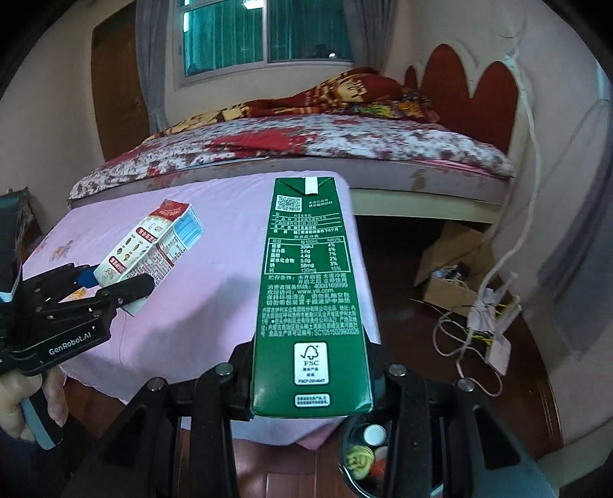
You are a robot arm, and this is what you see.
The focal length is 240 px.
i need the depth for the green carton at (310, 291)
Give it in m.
Approx. 0.087 m
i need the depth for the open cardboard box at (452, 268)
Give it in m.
Approx. 0.877 m
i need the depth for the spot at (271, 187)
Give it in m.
Approx. 0.535 m
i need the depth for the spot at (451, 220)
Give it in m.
Approx. 0.830 m
